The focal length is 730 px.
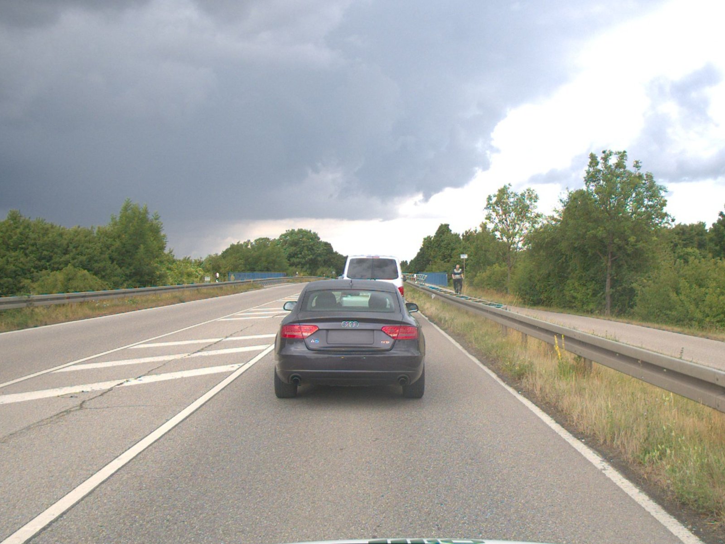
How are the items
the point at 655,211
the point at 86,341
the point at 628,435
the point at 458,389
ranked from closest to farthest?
the point at 628,435 < the point at 458,389 < the point at 86,341 < the point at 655,211

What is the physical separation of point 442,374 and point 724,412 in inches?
220

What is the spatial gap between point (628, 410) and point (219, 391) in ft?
16.5

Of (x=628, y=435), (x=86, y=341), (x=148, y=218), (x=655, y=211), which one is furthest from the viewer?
(x=148, y=218)

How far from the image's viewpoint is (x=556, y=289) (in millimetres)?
31482

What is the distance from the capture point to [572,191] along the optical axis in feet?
91.4

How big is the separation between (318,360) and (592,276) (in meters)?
23.8

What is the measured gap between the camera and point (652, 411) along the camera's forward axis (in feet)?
20.6

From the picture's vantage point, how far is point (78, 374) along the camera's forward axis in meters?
11.0

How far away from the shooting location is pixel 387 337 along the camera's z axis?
805 cm

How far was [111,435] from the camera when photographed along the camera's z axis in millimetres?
6839

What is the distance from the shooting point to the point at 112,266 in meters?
39.3

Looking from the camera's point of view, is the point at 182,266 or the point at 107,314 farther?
the point at 182,266

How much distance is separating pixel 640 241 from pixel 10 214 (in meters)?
31.8

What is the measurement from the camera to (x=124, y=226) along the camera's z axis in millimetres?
41319

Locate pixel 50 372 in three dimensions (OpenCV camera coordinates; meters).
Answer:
(-4.65, 1.43, 11.07)

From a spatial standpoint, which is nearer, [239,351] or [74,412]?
[74,412]

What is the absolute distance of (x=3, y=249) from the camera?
37932 mm

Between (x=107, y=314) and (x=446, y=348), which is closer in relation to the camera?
(x=446, y=348)

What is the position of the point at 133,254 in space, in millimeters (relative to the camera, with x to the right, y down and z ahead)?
(-13027, -969, 42130)

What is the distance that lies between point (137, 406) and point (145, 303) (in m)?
22.4

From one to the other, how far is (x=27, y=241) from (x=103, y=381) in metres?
31.7

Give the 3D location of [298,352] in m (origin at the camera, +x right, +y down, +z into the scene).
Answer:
(-0.70, 0.84, 8.04)
